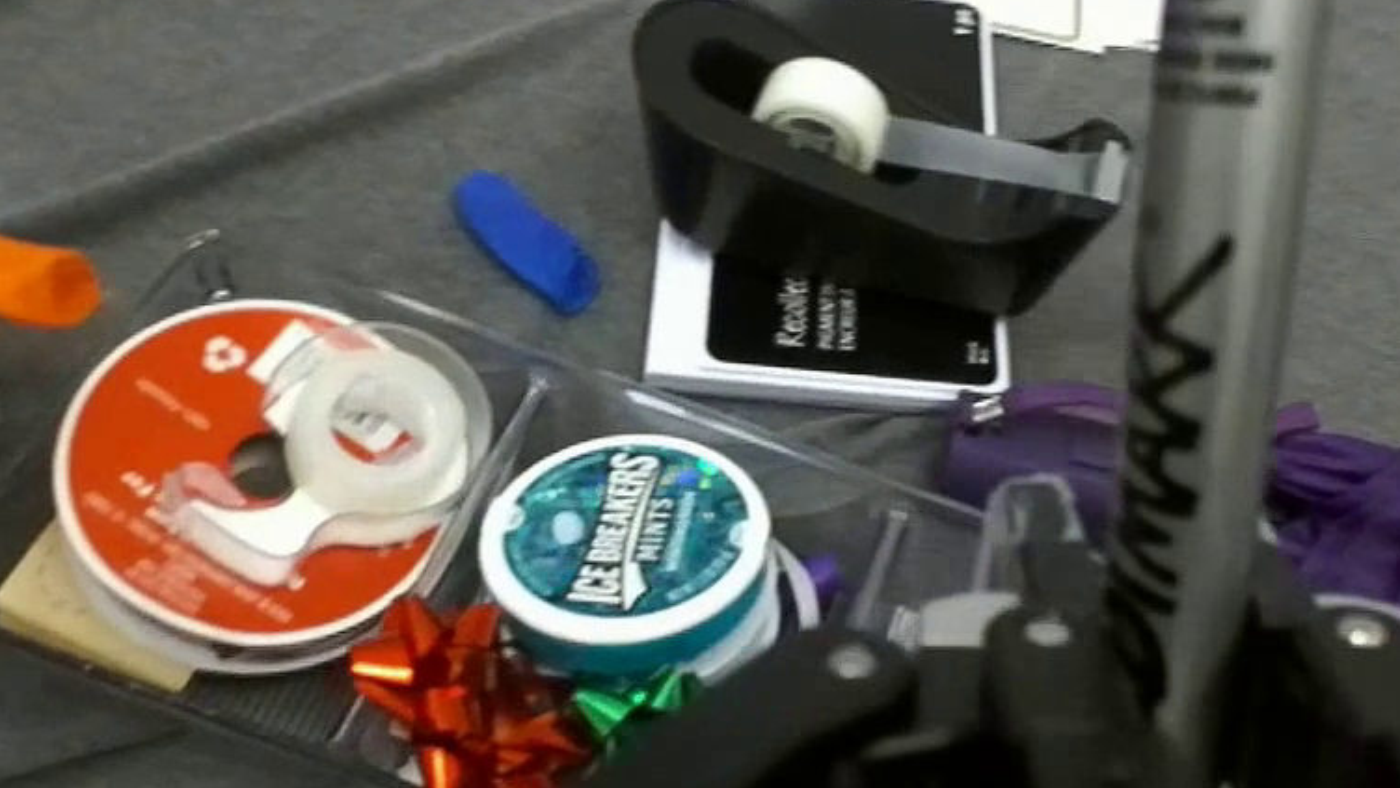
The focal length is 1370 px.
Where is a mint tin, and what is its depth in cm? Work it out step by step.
Pixel: (624, 556)
Opposite edges: (481, 570), (772, 545)
Size in pixels = √((772 - 481)² + (570 - 545)²) = 292 px
Physical size ≈ 7.6 cm
Depth = focal length · physical size / size in pixels = 1370 · 7.6 / 292 = 35.7 cm
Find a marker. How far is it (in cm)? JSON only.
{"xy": [1231, 181], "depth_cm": 11.9}
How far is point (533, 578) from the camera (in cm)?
35.6
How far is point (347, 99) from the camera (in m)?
0.493
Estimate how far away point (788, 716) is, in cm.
11.1
